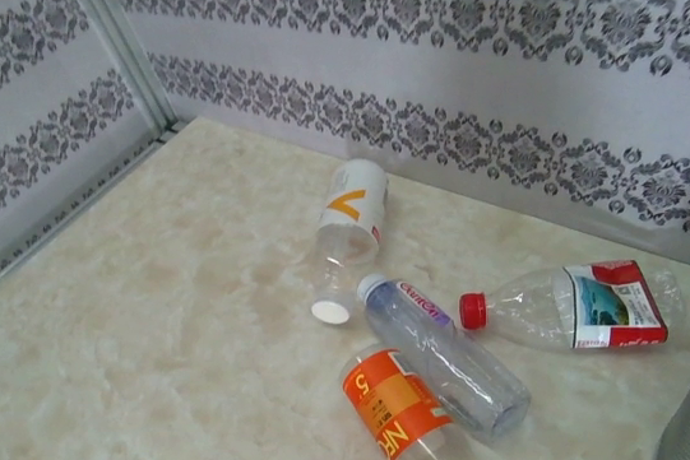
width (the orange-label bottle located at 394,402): 5.4 cm
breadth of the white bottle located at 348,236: 6.2 cm
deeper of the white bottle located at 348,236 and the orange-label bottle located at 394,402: The white bottle
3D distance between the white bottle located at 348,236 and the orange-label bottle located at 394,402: 18.9 cm
